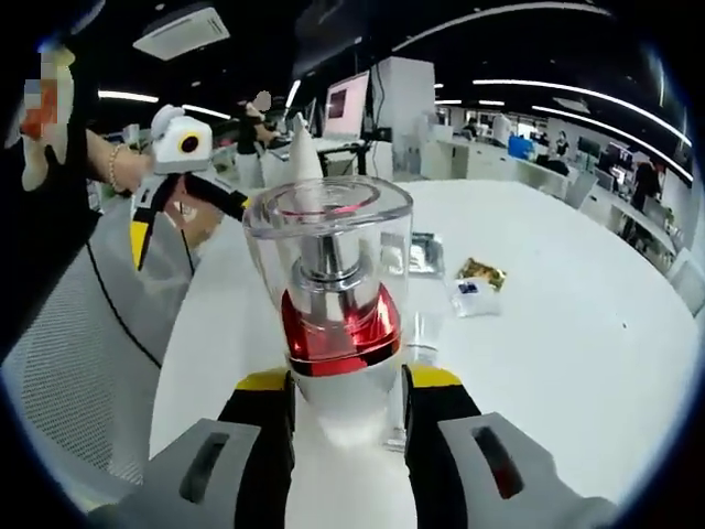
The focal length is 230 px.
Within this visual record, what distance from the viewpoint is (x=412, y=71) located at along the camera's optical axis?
329.6cm

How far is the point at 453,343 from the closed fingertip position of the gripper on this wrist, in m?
0.121

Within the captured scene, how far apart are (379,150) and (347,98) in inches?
58.43

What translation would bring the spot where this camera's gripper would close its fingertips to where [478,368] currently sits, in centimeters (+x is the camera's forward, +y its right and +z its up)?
(4.9, 10.8, -3.8)

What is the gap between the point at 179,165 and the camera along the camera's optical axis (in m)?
0.206

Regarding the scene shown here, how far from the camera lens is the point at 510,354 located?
181mm

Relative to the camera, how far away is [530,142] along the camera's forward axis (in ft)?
5.497

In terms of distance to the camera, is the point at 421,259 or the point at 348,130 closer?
the point at 421,259

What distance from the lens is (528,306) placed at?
227mm

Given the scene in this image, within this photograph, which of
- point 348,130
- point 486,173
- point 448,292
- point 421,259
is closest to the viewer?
point 448,292

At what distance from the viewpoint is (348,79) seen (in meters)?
0.642

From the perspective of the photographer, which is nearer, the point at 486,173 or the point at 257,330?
the point at 257,330

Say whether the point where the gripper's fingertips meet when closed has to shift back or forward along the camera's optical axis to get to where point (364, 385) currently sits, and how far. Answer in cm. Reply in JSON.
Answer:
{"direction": "back", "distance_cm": 5.2}

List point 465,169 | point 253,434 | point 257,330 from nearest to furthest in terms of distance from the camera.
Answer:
point 253,434, point 257,330, point 465,169

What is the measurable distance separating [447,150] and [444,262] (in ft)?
12.299

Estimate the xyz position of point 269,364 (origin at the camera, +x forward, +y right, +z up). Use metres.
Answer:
(0.200, -0.075, -0.093)

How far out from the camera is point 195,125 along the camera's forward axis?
0.189 meters

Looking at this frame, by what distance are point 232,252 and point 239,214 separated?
153mm

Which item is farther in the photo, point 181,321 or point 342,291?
point 181,321

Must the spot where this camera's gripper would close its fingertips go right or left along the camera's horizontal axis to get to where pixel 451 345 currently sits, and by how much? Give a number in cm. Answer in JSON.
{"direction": "right", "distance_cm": 8.8}

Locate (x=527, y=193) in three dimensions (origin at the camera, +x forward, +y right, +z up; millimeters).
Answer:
(666, 679, 280)

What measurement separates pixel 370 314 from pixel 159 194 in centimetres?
27.9

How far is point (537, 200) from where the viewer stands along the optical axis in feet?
1.990

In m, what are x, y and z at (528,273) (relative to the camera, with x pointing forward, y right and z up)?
(0.282, 0.276, -0.011)

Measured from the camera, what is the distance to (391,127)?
3863mm

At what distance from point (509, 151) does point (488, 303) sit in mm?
2717

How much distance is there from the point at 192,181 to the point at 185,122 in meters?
0.079
